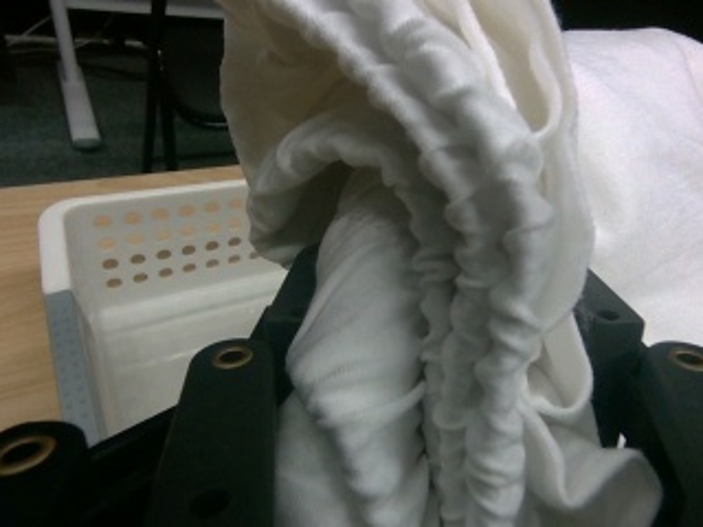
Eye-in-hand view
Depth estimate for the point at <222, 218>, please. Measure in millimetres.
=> 309 millimetres or so.
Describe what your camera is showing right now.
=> Black gripper jaws hold a bunched, gathered piece of white fabric above a wooden tabletop, with a white perforated basket to the left and more white material to the right.
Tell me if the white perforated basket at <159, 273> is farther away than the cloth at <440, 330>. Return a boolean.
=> True
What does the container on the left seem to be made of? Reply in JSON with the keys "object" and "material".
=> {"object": "container on the left", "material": "plastic"}
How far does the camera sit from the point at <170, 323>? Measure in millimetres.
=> Approximately 313 millimetres.
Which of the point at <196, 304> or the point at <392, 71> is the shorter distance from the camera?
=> The nearer one is the point at <392, 71>.
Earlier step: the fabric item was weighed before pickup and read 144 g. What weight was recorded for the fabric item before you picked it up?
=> 144 g
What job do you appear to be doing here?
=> I seem to be picking up and handling a piece of white fabric near a basket.
